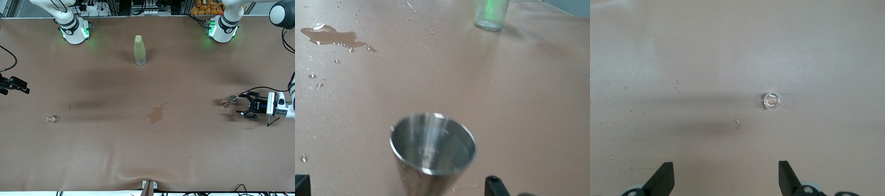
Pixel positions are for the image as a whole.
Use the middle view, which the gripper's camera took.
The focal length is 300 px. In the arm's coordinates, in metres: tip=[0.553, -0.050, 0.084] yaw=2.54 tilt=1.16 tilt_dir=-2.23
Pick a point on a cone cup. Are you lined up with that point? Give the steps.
Cone cup: pixel (432, 157)
Where the gripper would land if it went straight down: (398, 192)
Offset right in the picture ≈ 0.020 m
Offset up in the picture ≈ 0.021 m
Picture right, in the arm's axes = (cos(yaw), sin(yaw)) = (cos(2.54), sin(2.54)) = (-0.824, 0.566)
Picture up, in the arm's axes = (-sin(yaw), cos(yaw)) = (-0.566, -0.824)
Move = offset right · picture right + offset up · picture up = 0.020 · (-0.824, 0.566) + 0.021 · (-0.566, -0.824) = (-0.028, -0.006) m
Target = tip + move = (0.553, -0.050) + (-0.028, -0.006) = (0.525, -0.056) m
Distance to move = √((-0.028)² + (-0.006)²) = 0.029 m
Lined up (within 0.02 m)? 0.029 ≥ 0.02, so no
